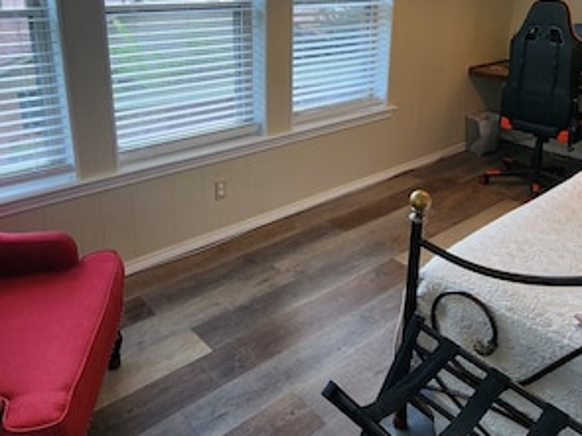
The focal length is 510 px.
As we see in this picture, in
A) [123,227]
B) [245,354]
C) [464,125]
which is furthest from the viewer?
[464,125]

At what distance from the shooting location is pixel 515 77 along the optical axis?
3.57 m

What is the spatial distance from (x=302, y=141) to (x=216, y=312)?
1.31m

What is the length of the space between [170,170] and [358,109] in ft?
5.08

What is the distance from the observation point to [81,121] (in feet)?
7.67

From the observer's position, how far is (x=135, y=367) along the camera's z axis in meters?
2.17

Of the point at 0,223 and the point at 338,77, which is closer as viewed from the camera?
the point at 0,223

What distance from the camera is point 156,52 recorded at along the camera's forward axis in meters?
2.49

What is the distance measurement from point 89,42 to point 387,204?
221 cm

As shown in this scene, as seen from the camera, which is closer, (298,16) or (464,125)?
(298,16)

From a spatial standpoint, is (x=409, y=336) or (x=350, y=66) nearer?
(x=409, y=336)

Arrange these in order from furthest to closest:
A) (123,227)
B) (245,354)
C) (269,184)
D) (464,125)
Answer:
(464,125), (269,184), (123,227), (245,354)

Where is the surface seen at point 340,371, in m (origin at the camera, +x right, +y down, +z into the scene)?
(0.20, 0.59, 2.17)

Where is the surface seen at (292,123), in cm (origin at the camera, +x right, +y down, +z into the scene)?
(1, -63, 323)

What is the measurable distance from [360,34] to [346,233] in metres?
1.40

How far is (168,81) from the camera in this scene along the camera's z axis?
2.59 metres

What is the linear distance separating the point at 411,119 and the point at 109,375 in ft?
9.47

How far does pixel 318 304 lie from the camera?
2.55m

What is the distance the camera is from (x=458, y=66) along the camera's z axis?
4204mm

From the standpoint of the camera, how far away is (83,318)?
1713mm

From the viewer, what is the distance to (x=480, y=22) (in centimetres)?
418

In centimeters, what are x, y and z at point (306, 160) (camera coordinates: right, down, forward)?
(11, -41, 337)

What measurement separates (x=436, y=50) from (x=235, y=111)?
1923 mm
